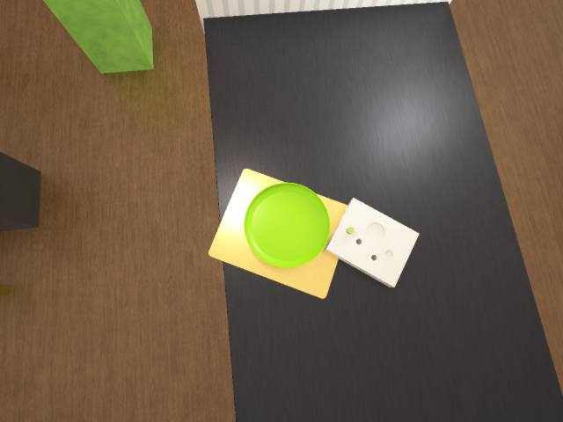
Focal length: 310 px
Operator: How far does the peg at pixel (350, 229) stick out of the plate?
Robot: 0.017 m
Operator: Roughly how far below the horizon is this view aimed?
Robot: 77°
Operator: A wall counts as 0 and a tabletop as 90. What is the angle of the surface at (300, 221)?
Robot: 90°
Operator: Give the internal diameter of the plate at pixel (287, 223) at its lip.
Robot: 0.230 m
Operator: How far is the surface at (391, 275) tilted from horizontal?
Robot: 0°
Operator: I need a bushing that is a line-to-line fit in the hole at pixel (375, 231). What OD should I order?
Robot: 0.052 m
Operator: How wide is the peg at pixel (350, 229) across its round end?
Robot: 0.018 m
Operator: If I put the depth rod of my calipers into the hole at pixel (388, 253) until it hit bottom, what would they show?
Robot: 0.007 m
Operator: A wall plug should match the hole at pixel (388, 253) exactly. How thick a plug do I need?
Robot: 0.021 m
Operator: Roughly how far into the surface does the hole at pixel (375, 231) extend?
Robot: 0.006 m
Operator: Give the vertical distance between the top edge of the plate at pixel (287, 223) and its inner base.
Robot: 0.025 m
